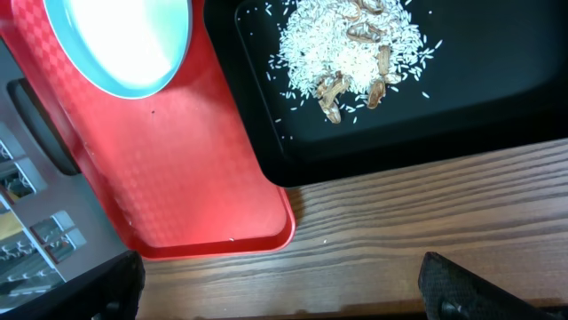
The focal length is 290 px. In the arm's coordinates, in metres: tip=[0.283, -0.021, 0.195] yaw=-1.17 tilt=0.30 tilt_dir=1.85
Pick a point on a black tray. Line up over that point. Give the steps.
Black tray: pixel (493, 79)
Going straight down, the gripper lands at: (346, 118)
Gap right in the picture ≈ 0.112 m
Gap up in the picture ≈ 0.042 m
Picture right, in the arm's axes = (cos(yaw), sin(yaw)) = (cos(-1.17), sin(-1.17)) = (0.390, -0.921)
Picture up, in the arm's axes = (-sin(yaw), cos(yaw)) = (0.921, 0.390)
Move = gap right * picture right + gap up * picture up = 0.112 * (0.390, -0.921) + 0.042 * (0.921, 0.390) = (0.082, -0.087) m
Target = tip + move = (0.283, -0.021) + (0.082, -0.087) = (0.365, -0.108) m
Distance to move = sqrt(0.082^2 + (-0.087)^2) = 0.120 m
Lined up already (within 0.02 m)? 0.120 >= 0.02, so no
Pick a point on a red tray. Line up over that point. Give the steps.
Red tray: pixel (192, 203)
Going straight down, the gripper lands at: (346, 118)
Gap right in the picture ≈ -0.192 m
Gap up in the picture ≈ -0.133 m
Picture right, in the arm's axes = (cos(yaw), sin(yaw)) = (cos(-1.17), sin(-1.17)) = (0.390, -0.921)
Picture up, in the arm's axes = (-sin(yaw), cos(yaw)) = (0.921, 0.390)
Move = gap right * picture right + gap up * picture up = -0.192 * (0.390, -0.921) + (-0.133) * (0.921, 0.390) = (-0.197, 0.125) m
Target = tip + move = (0.283, -0.021) + (-0.197, 0.125) = (0.086, 0.104) m
Distance to move = sqrt((-0.197)^2 + 0.125^2) = 0.233 m
Lined up already (within 0.02 m)? 0.233 >= 0.02, so no
